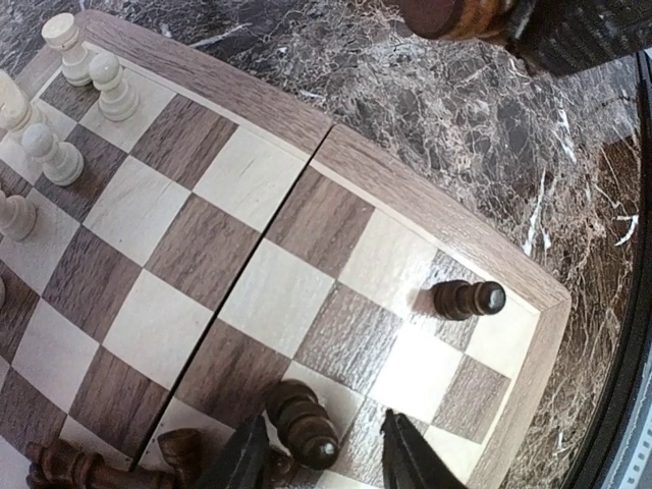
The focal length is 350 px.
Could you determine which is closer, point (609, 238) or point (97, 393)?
point (97, 393)

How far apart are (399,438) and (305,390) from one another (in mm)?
37

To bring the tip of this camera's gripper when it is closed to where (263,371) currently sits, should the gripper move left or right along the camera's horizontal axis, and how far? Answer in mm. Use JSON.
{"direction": "left", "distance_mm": 20}

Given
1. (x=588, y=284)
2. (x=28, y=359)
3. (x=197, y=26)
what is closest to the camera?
(x=28, y=359)

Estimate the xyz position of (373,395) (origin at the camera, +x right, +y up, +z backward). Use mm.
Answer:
(20, -52, -114)

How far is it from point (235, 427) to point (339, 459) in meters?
0.038

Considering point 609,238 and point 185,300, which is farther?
point 609,238

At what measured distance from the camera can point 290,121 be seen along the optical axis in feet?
0.414

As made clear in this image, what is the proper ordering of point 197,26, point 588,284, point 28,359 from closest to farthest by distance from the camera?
point 28,359, point 197,26, point 588,284

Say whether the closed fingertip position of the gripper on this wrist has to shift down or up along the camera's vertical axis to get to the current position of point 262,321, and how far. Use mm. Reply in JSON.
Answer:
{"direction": "up", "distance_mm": 29}

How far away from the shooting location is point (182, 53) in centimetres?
12.4

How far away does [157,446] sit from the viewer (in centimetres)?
9.5

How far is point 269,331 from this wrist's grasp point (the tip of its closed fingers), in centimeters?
3.7

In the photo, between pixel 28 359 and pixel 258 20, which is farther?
pixel 258 20

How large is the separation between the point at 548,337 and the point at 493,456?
6.0 cm

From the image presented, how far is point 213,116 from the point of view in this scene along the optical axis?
12.1cm

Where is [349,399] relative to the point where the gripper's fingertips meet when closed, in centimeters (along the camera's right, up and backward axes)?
(0.9, 0.1, -2.0)

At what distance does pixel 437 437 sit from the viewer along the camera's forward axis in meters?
0.116

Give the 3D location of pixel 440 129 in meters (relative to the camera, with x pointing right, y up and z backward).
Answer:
(0.065, 0.061, -0.171)

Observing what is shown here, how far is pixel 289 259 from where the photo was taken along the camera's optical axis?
0.382 feet

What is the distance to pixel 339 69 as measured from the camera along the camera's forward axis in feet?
0.544

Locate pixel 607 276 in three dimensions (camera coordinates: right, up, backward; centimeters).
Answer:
(20.0, -2.1, -18.2)

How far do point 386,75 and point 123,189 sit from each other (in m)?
0.142

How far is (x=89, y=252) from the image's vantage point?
103 mm

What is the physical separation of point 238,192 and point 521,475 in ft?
0.681

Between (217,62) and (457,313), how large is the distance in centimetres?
13.4

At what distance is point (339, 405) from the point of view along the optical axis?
0.364ft
